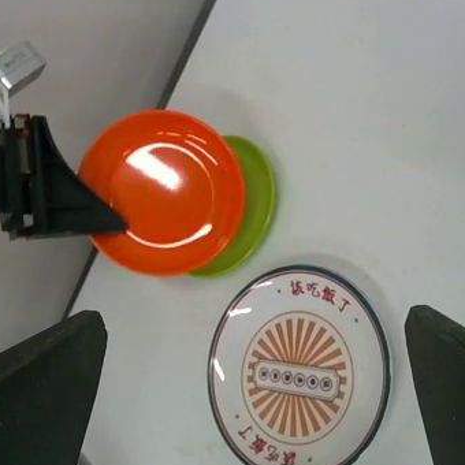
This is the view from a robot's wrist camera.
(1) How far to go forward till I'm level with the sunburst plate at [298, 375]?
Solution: around 131 mm
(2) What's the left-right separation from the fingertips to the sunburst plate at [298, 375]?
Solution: 27 mm to the right
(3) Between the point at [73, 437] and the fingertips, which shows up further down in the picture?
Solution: the point at [73, 437]
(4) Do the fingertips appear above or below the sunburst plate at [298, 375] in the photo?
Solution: above
